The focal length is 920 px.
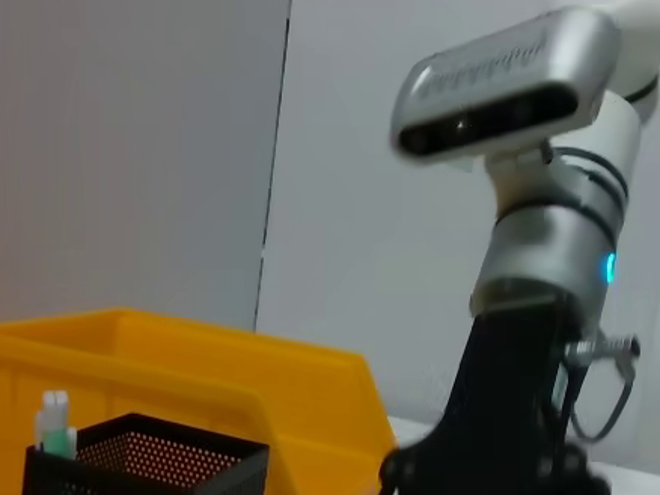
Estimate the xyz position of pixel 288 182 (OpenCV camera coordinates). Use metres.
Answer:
(-0.043, -0.067, 0.955)

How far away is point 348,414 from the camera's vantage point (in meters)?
0.559

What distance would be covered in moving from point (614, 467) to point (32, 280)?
1.681 feet

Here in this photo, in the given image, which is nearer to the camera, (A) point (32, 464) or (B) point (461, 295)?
(A) point (32, 464)

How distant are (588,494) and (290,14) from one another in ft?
2.322

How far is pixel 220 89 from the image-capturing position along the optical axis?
84.8 centimetres

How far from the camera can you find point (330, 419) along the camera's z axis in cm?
56.4

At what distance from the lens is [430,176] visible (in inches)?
35.60

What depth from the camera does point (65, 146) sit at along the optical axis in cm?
66.6

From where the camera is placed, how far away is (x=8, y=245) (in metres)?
0.627

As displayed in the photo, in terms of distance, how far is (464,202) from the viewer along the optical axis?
0.895 meters

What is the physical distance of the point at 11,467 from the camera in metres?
0.508

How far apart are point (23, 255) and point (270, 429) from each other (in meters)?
0.283

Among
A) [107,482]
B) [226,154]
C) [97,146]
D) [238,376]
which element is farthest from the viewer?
[226,154]

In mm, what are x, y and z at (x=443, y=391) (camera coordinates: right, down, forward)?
(113, 145, 906)

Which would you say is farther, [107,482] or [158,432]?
[158,432]

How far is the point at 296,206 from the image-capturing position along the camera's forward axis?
3.126 ft

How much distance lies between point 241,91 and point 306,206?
13.8cm

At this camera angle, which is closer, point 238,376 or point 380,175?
point 238,376

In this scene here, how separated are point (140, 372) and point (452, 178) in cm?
50.0

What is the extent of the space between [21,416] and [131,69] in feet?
1.051

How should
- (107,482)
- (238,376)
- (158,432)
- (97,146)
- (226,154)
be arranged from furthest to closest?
1. (226,154)
2. (97,146)
3. (238,376)
4. (158,432)
5. (107,482)

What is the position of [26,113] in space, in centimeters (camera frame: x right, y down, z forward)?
(-20.1, -8.8, 62.8)
